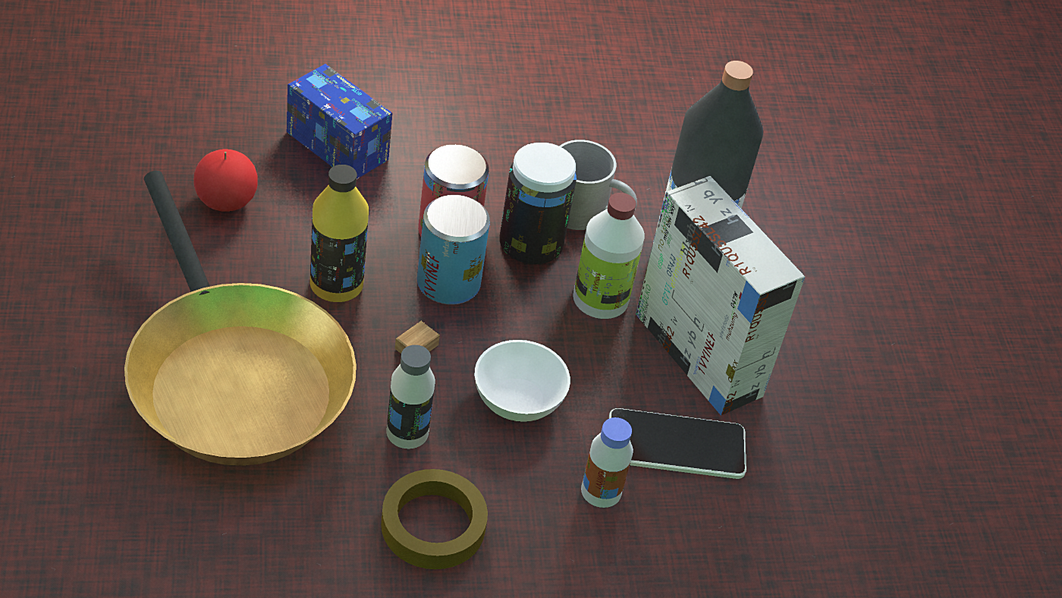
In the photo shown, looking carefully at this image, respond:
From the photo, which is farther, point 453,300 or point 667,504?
point 453,300

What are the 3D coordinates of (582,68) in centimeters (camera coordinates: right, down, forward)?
(6.8, -30.7, 224.6)

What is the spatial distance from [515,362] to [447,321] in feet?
0.34

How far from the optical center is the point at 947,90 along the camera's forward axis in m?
2.31

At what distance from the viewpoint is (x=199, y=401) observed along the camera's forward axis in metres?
1.78

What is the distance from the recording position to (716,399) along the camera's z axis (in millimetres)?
1860

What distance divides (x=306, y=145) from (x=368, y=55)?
0.20 meters

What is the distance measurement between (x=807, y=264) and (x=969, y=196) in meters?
0.27

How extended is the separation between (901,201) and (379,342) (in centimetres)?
71.5

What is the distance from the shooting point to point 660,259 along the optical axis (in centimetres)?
186.5

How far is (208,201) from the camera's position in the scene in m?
1.95

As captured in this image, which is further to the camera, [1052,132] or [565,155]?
[1052,132]

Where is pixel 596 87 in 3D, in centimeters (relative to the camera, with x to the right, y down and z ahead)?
(8.7, -27.9, 222.3)

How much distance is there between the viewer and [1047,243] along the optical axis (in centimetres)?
212.3

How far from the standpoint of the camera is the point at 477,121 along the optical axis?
2.15 meters

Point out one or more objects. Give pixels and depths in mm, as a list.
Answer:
- box [338, 121]: 2000 mm
- pan [235, 362]: 1826 mm

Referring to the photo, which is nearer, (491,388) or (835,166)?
(491,388)

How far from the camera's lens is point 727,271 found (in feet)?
5.77
